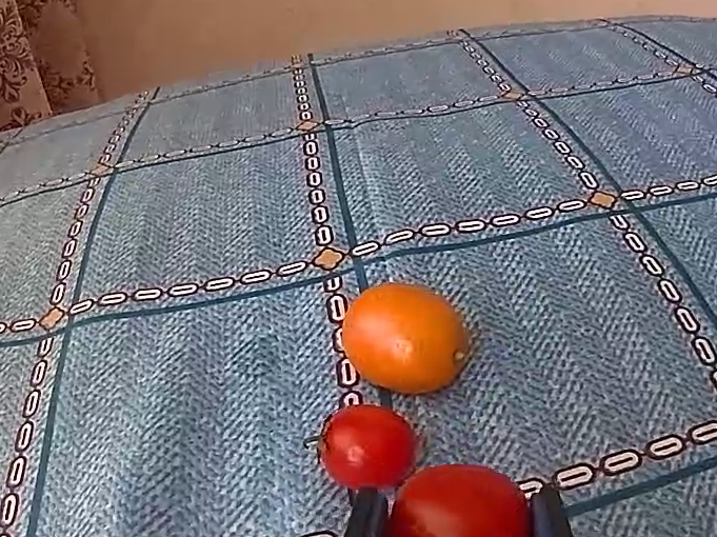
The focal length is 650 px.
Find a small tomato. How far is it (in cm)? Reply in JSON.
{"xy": [369, 446], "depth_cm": 18.1}
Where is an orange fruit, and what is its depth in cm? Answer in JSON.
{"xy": [405, 338], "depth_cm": 20.2}
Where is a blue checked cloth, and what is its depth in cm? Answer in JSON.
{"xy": [145, 310], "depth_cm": 24.9}
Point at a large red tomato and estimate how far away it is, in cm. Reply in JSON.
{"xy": [458, 536], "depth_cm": 11.2}
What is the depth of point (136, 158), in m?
0.345
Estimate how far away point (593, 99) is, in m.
0.375
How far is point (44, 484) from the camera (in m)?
0.189
